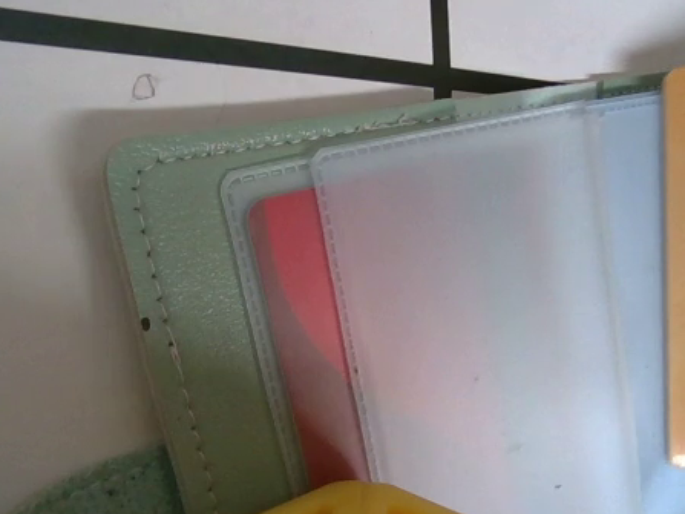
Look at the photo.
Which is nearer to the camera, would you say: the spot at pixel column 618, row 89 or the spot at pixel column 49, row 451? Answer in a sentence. From the camera's viewpoint, the closer of the spot at pixel column 618, row 89 and the spot at pixel column 49, row 451 is the spot at pixel column 49, row 451.
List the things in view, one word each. wallet, sleeves, card, gripper
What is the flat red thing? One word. card
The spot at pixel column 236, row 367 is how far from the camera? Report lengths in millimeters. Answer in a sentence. Seen from the camera, the spot at pixel column 236, row 367 lies at a depth of 82 mm.
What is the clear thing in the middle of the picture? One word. sleeve
